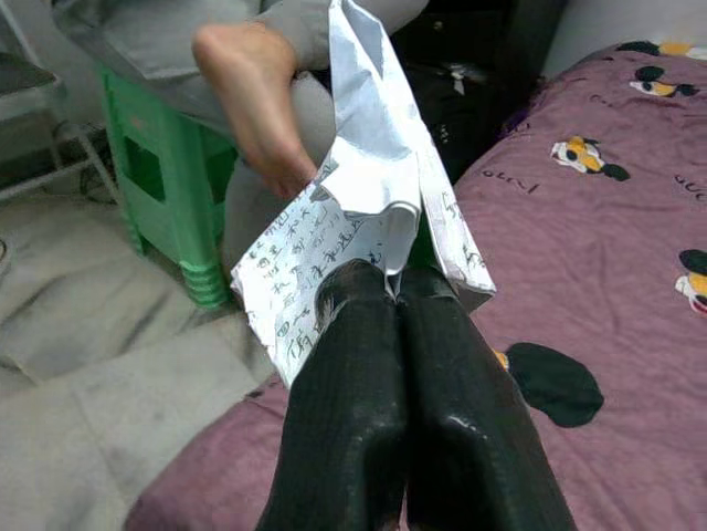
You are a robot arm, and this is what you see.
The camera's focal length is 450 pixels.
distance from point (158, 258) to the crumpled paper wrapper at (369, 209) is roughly 118.2 cm
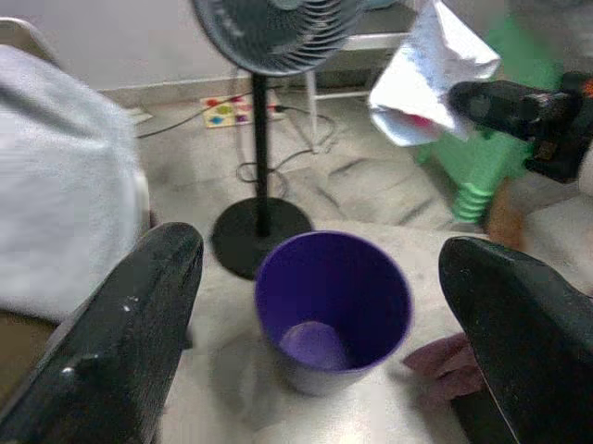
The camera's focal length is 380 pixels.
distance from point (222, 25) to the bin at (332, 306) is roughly 61.5 cm
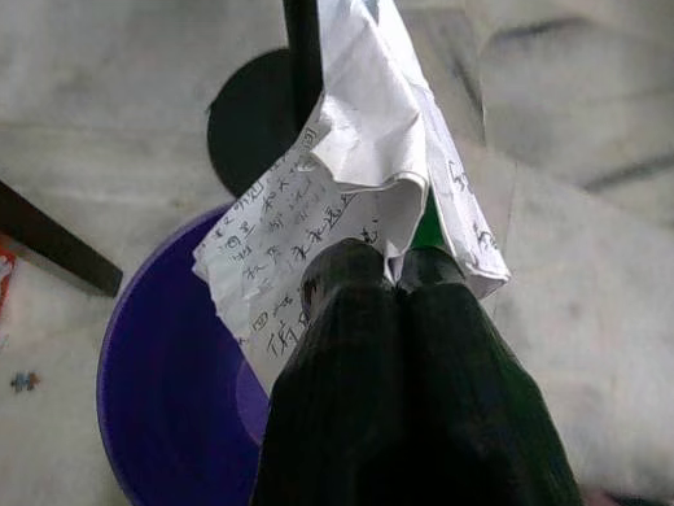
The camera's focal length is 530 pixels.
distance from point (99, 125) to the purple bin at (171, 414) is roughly 51.3 cm
